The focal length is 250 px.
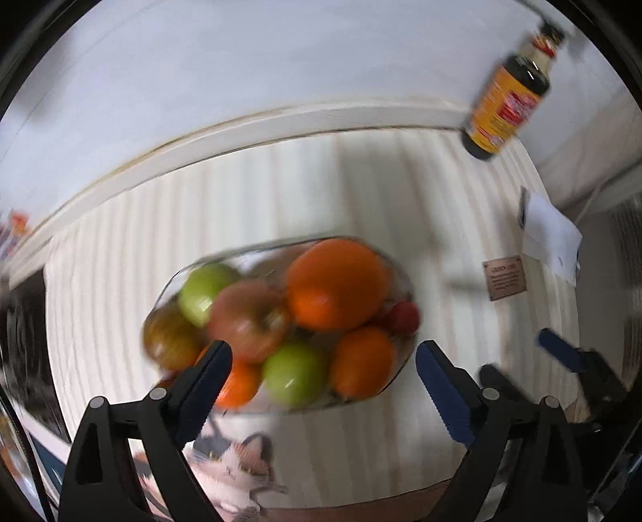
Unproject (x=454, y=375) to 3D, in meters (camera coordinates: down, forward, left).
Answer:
(0.039, 0.079, -0.050)

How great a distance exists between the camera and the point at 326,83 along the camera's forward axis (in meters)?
0.216

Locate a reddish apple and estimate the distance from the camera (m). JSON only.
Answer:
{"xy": [247, 317], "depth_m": 0.151}

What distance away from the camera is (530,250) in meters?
0.247

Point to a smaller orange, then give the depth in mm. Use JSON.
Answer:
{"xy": [363, 361], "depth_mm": 177}

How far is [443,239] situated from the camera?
258 millimetres

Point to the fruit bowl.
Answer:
(401, 360)

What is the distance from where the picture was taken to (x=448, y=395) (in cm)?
7.6

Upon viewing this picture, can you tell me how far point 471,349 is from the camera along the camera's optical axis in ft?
0.769

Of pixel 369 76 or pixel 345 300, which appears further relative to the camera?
pixel 369 76

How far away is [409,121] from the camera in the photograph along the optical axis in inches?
10.89

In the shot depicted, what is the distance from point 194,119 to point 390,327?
0.311 m

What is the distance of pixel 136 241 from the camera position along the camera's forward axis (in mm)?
266

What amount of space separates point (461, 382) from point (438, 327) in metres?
0.183

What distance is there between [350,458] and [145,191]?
440 mm

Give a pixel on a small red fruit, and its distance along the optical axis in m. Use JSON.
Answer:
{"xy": [405, 317], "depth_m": 0.194}

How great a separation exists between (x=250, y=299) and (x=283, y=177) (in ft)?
0.574

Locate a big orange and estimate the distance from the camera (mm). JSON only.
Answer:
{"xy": [337, 283], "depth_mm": 172}

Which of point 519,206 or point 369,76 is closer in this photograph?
point 369,76

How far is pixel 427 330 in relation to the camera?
240mm

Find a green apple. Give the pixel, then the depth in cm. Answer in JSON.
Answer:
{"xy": [207, 291], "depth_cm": 19.6}

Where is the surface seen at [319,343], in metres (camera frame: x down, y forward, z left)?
(0.059, 0.200, 0.002)

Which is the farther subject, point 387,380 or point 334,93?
point 334,93
